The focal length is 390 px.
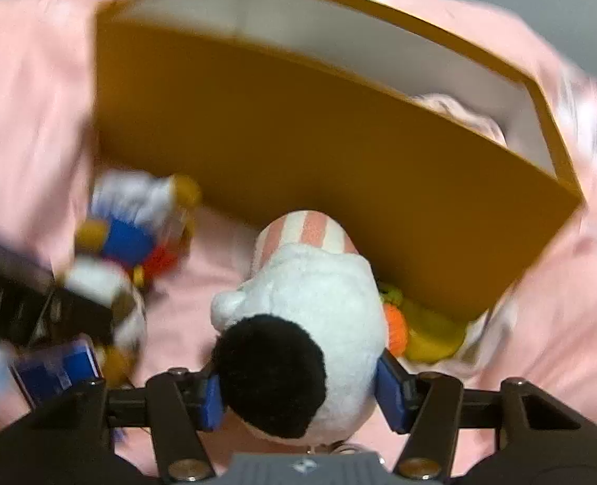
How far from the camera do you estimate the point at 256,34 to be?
37.3cm

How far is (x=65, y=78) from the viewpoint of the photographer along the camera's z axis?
0.894 ft

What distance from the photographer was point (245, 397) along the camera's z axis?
4.43 inches

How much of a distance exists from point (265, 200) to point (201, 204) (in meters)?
0.051

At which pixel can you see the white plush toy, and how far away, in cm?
[312,319], 12.4 cm

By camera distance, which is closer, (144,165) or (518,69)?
(144,165)

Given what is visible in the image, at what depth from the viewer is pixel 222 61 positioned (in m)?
0.177

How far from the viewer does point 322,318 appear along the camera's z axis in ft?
0.406

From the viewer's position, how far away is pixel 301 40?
1.189 ft

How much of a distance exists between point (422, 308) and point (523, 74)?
24.2cm

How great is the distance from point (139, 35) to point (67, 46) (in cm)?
18.0

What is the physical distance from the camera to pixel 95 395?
75 millimetres

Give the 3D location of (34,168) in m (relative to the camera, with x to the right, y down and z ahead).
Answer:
(-0.171, -0.050, 0.210)

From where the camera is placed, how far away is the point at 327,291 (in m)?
0.130

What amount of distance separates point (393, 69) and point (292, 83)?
8.75 inches

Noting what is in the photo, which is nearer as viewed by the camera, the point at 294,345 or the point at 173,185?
the point at 294,345

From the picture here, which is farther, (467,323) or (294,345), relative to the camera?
(467,323)

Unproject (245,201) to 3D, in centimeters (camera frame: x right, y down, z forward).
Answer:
(-3.2, -2.5, 23.8)
